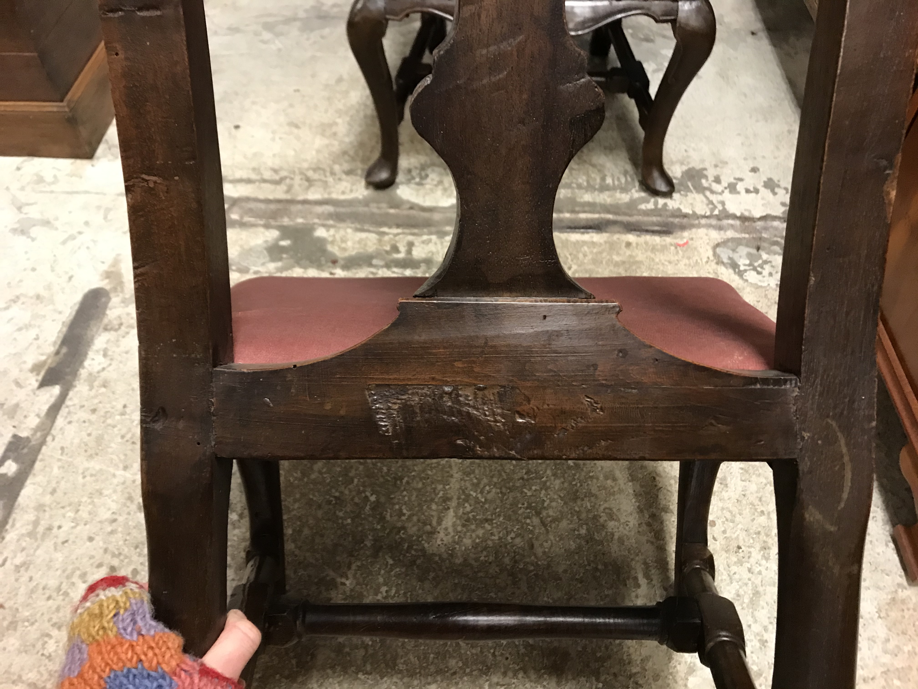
depth from camera for the red leather seat cushion at (376,303)
Answer in cm.
66.0
